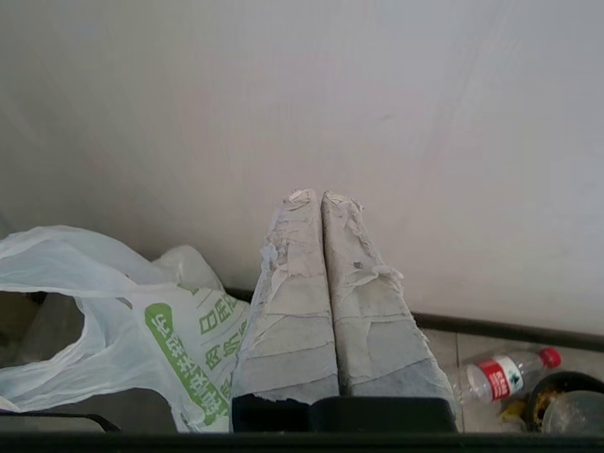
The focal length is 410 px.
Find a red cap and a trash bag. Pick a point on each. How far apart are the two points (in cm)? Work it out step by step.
Red cap: pixel (548, 354), depth ≈ 70.6 cm
Trash bag: pixel (157, 343), depth ≈ 42.1 cm
Difference across the image ≈ 60.4 cm
Depth difference = 70.6 - 42.1 = 28.5 cm
Distance = sqrt(difference across the image^2 + depth difference^2) = sqrt(60.4^2 + 28.5^2) = 66.8 cm
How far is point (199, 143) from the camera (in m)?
0.48
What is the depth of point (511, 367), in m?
0.67
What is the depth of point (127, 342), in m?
0.41
